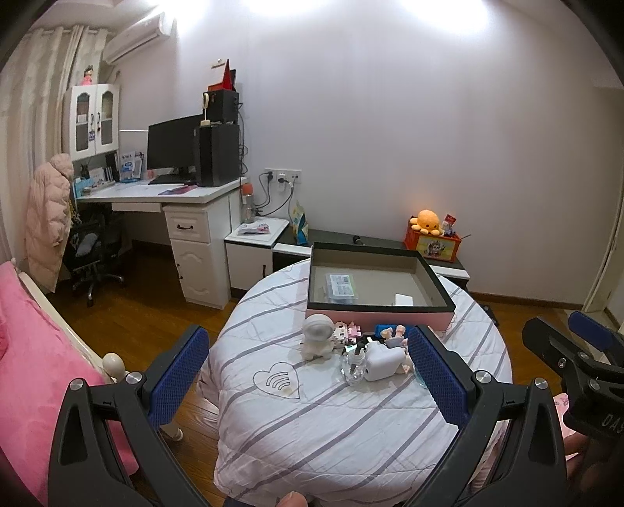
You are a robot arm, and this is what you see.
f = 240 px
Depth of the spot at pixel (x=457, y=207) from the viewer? I'd say 1.359 m.
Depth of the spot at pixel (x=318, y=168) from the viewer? I'd say 1.444 m.
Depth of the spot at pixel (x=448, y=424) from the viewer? I'd say 0.228 m.
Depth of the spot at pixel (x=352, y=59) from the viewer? I'd say 1.077 m.
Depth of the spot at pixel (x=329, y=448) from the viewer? I'd say 0.218 m.
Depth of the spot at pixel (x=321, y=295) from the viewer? I'd say 0.482 m.
